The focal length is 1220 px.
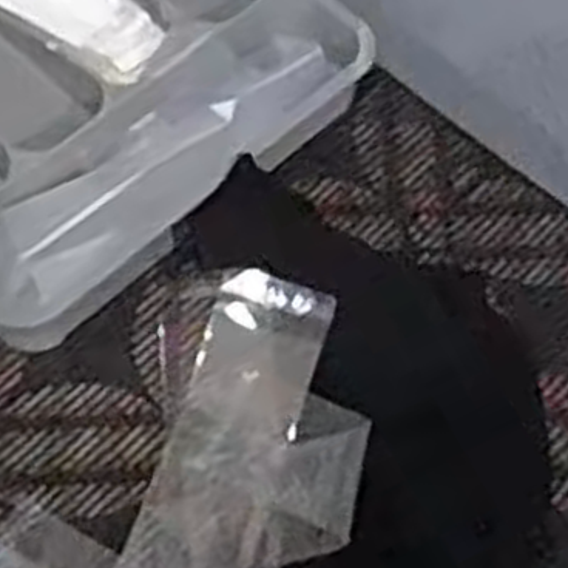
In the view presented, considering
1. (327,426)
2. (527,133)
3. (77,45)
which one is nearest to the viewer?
(327,426)

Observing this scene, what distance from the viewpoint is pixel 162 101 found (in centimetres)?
81.5

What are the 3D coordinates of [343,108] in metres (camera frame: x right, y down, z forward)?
(0.040, -0.117, 0.825)

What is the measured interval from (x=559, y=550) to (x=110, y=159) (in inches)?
14.72

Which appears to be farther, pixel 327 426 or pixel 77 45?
pixel 77 45

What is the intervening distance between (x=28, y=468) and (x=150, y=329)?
4.41 inches

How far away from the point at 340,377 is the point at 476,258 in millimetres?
149

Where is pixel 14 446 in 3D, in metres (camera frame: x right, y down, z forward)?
(-0.159, 0.096, 0.714)

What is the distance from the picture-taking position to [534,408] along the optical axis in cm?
73.5

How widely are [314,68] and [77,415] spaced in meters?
0.292

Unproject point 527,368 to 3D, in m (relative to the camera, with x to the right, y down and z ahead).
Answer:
(0.148, 0.052, 0.744)

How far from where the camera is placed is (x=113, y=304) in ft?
2.510

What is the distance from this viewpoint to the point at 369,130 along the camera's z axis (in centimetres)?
83.3

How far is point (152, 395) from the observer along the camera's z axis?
28.67 inches

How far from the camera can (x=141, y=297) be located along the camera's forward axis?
0.761 metres

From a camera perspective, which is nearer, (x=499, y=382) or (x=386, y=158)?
(x=499, y=382)

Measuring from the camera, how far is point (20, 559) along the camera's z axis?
26.46 inches

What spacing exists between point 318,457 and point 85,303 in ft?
0.570

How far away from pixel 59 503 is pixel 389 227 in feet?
0.920

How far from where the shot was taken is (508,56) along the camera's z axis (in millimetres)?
869

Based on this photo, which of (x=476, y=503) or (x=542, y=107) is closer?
(x=476, y=503)

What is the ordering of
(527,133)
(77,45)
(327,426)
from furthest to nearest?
1. (527,133)
2. (77,45)
3. (327,426)

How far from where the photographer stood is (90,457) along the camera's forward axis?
27.99 inches
